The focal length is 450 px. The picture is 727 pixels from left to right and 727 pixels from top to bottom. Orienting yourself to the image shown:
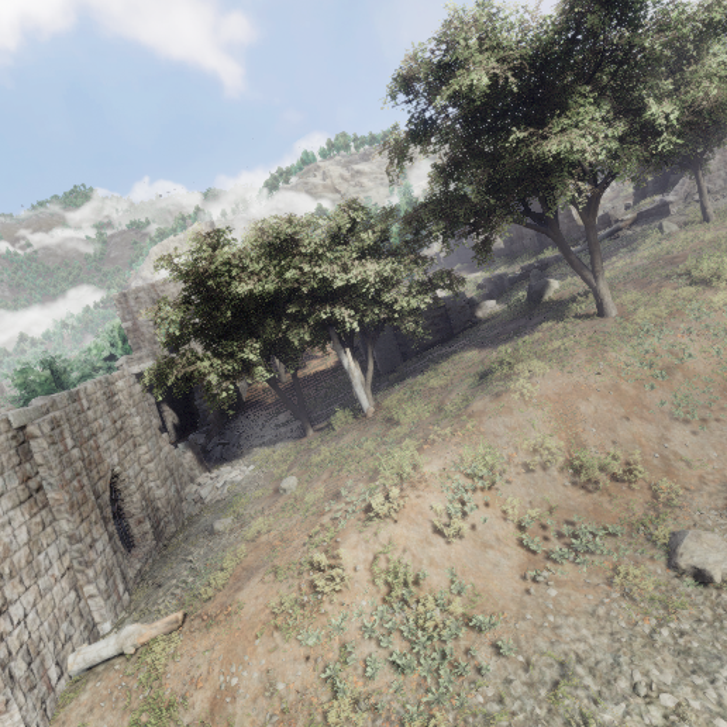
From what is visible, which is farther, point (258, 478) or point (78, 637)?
point (258, 478)

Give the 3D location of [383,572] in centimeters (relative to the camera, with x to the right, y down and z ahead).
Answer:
(40, 440, 981)

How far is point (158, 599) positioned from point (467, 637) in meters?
7.90

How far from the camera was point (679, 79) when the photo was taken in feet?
63.7

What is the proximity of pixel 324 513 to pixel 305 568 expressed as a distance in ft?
6.94

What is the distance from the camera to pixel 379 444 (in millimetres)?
15496

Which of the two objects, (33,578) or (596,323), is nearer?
(33,578)

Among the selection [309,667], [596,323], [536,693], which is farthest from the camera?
[596,323]

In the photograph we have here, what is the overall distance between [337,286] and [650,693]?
12.7 metres

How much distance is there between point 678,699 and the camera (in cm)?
782

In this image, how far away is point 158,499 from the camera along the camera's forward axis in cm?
1687

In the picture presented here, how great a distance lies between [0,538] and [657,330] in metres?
18.5

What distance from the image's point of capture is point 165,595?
39.0ft

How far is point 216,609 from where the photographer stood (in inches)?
407

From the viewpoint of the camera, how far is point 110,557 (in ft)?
40.7

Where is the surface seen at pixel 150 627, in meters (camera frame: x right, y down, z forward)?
(-4.76, 5.83, 10.03)

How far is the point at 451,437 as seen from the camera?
13209 millimetres

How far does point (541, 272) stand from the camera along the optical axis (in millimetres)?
30168

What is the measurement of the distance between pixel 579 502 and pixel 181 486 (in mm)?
15627

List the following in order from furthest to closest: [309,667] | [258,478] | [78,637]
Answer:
[258,478], [78,637], [309,667]

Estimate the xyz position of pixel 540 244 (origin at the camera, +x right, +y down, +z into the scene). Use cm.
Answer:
(1628, -1114, 4239)

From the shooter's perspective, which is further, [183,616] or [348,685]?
[183,616]

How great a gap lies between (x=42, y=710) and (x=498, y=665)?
8.97 metres
